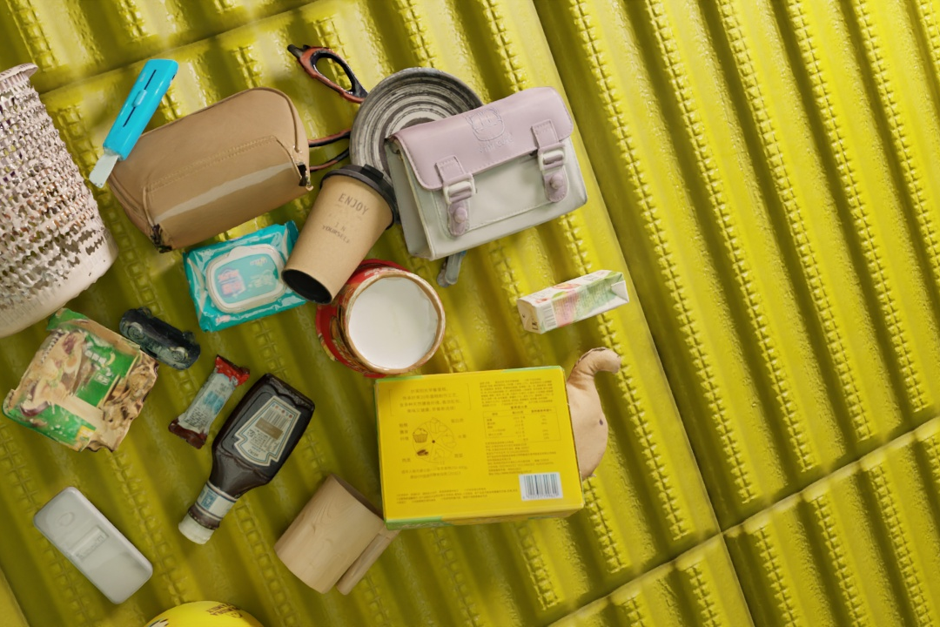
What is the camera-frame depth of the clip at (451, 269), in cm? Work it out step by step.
Opposite edges: (455, 253), (444, 287)
Physical size across the view ≈ 4.2 cm
Apparent size = √((455 − 444)² + (287 − 253)²) = 36 px
Focal length ≈ 800 px
Distance = focal length × physical size / apparent size = 800 × 4.2 / 36 = 93.3 cm
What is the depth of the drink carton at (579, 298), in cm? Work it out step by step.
Opposite edges: (520, 319), (626, 283)
Physical size across the view ≈ 13.3 cm
Apparent size = √((626 − 520)² + (319 − 283)²) = 112 px
Distance = focal length × physical size / apparent size = 800 × 13.3 / 112 = 95.0 cm
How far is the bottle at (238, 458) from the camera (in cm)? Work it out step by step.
Opposite edges: (292, 386), (190, 539)
Physical size across the view ≈ 20.3 cm
Apparent size = √((292 − 190)² + (539 − 386)²) = 184 px
Distance = focal length × physical size / apparent size = 800 × 20.3 / 184 = 88.3 cm
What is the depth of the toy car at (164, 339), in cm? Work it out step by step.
Opposite edges: (121, 318), (198, 358)
Physical size across the view ≈ 9.3 cm
Apparent size = √((198 − 121)² + (358 − 318)²) = 87 px
Distance = focal length × physical size / apparent size = 800 × 9.3 / 87 = 85.5 cm
